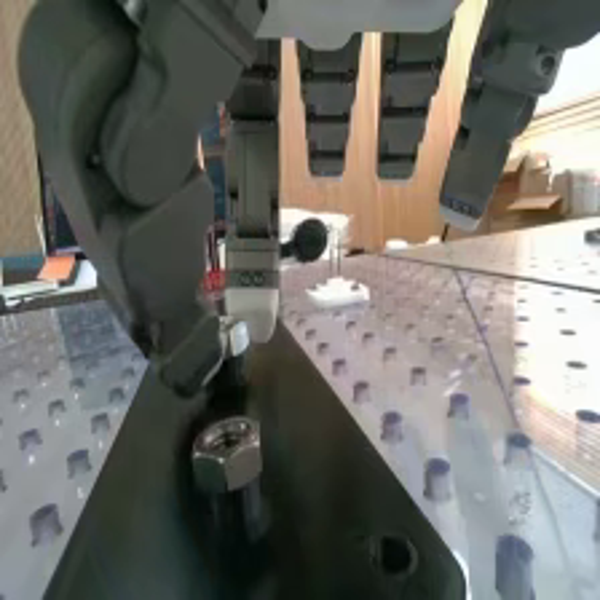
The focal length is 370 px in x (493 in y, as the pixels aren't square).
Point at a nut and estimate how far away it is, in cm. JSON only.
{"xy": [226, 456], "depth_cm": 6.7}
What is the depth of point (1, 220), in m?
2.37
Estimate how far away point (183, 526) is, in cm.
7.5
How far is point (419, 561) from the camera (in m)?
0.06
